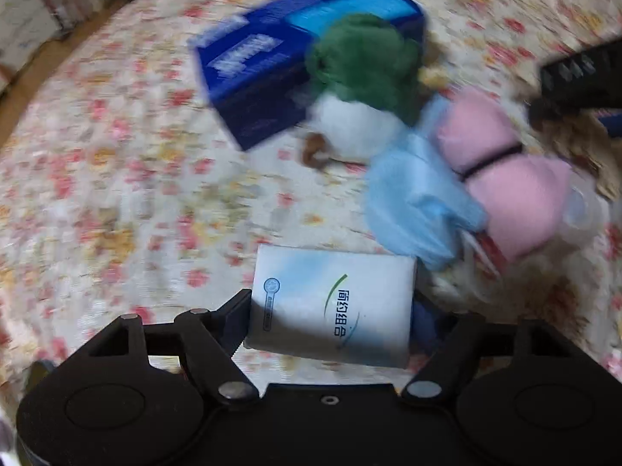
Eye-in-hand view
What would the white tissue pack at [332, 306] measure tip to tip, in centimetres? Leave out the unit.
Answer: 6.6
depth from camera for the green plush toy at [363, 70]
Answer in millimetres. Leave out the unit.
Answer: 143
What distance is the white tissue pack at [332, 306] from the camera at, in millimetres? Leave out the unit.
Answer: 124
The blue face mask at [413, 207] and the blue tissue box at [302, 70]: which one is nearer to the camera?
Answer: blue face mask
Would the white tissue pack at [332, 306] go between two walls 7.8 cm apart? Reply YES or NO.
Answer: YES
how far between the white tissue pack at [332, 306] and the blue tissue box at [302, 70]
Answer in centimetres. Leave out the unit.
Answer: 13.5
